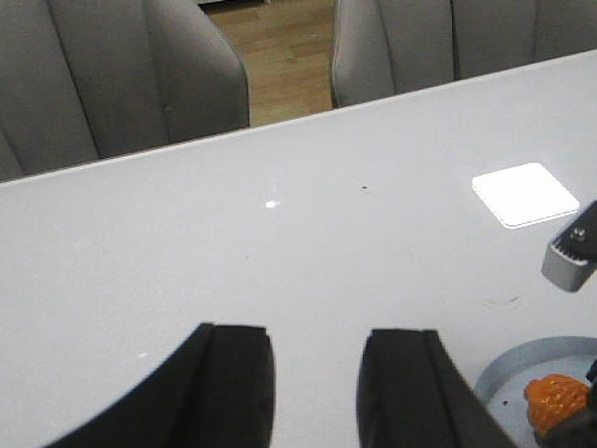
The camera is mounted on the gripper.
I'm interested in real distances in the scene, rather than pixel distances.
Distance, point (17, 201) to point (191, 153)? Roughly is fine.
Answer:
around 0.21 metres
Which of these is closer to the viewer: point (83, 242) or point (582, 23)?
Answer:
point (83, 242)
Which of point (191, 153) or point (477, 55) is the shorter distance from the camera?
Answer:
point (191, 153)
